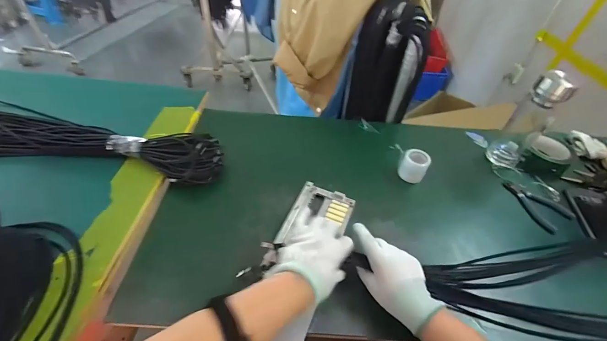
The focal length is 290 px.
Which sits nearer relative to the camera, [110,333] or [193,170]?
[110,333]

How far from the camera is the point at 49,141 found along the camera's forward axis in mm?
560

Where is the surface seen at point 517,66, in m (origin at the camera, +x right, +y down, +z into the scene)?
(1.068, -0.521, 1.462)

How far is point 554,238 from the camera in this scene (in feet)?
1.740

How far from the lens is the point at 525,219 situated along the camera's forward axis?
56.1 cm

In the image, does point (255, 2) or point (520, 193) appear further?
point (255, 2)

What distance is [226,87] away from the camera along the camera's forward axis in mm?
2236

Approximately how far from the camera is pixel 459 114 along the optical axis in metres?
1.303

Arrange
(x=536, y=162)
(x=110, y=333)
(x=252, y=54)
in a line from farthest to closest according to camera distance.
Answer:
(x=252, y=54)
(x=536, y=162)
(x=110, y=333)

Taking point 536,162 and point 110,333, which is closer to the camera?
point 110,333

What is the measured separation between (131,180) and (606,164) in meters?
1.015

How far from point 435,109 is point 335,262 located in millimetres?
1436

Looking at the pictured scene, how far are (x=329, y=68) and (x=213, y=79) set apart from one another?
1726mm

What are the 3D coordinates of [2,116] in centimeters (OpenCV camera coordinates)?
(-61.6, -11.1, 59.9)

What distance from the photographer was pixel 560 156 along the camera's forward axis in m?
0.628

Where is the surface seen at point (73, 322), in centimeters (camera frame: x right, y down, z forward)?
(-30.4, 20.2, 38.6)

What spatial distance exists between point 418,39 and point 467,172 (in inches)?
12.14

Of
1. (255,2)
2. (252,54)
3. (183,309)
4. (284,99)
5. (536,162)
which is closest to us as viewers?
(183,309)

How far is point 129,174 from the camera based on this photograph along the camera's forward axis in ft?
1.791

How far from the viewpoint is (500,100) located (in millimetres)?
1644

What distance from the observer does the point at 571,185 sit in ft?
2.023

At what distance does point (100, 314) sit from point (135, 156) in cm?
28.6

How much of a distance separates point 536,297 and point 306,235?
1.271 ft
